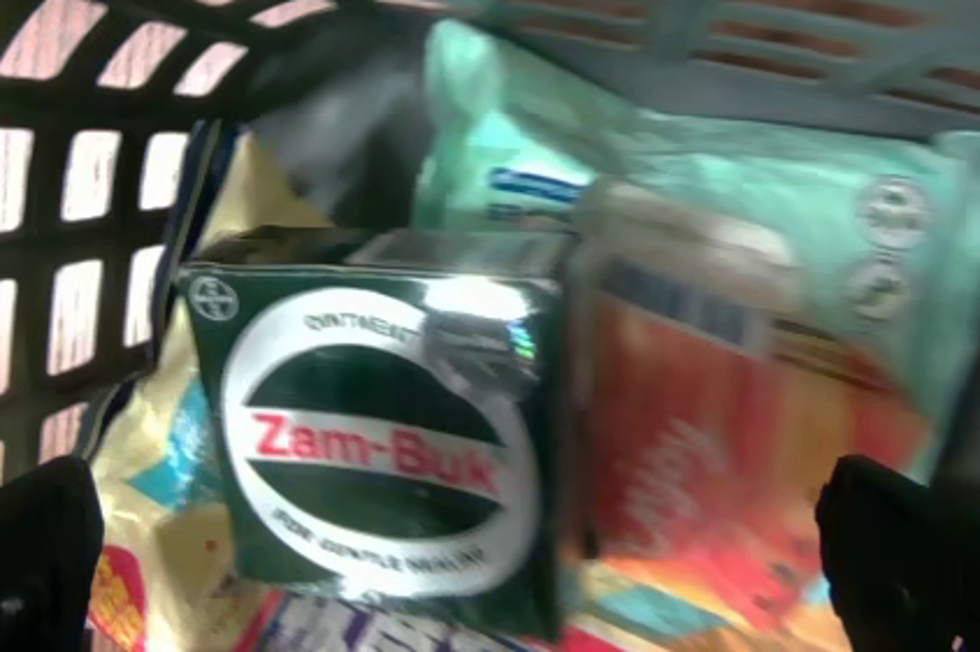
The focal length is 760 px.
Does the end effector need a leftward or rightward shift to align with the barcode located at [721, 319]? right
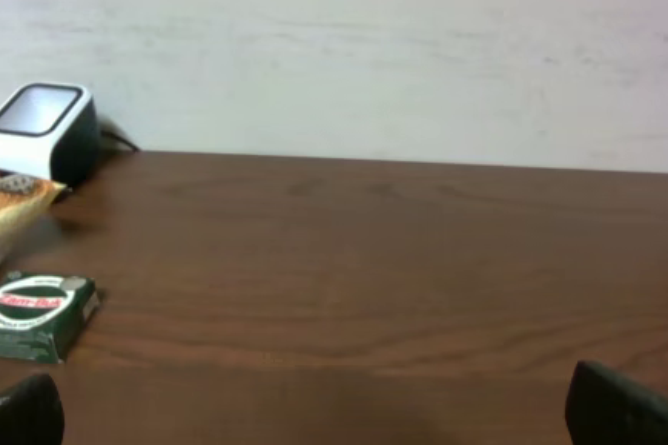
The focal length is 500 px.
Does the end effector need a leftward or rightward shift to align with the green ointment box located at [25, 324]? left
